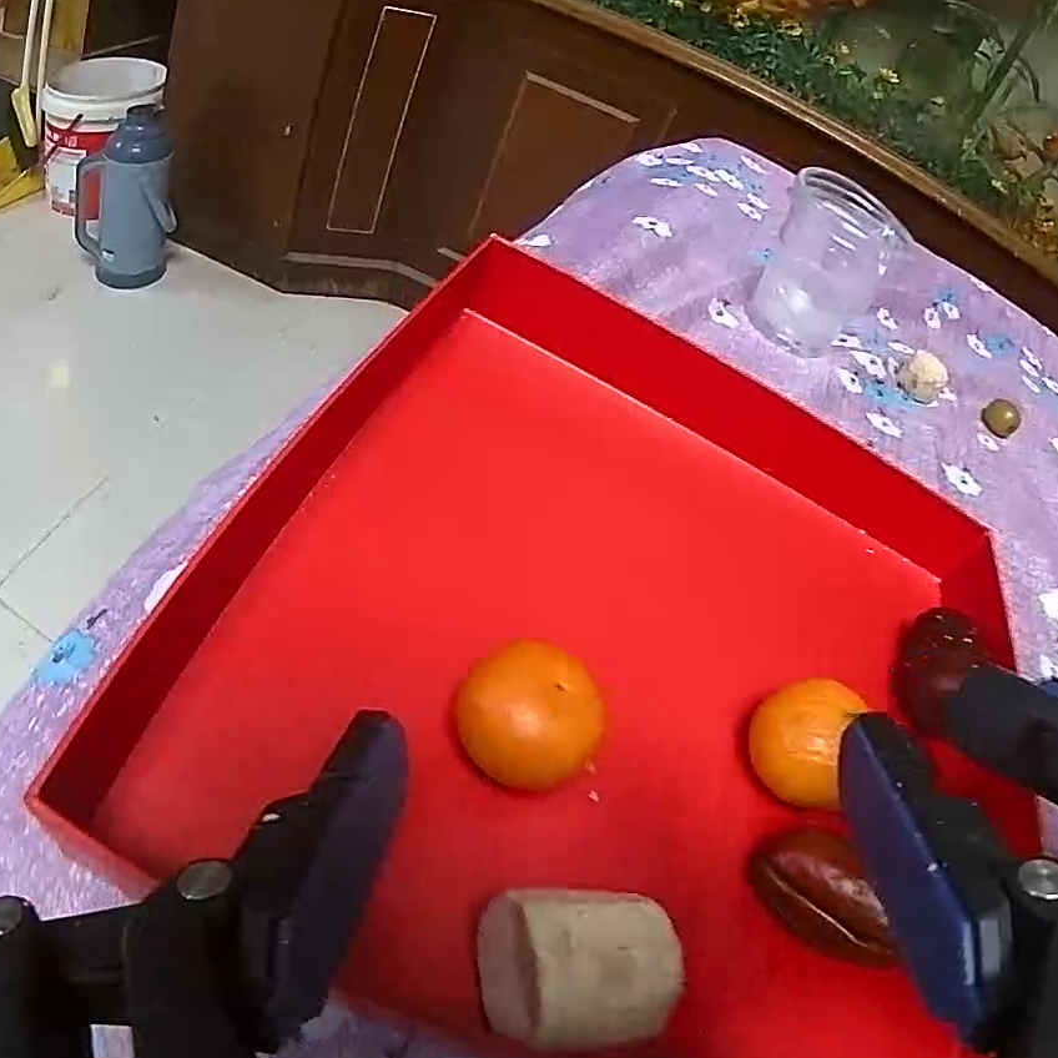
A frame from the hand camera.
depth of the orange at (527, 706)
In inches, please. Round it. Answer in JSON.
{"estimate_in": 6}
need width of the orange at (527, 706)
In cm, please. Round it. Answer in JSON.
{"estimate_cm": 3}
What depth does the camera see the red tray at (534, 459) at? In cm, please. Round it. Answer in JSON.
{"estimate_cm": 25}
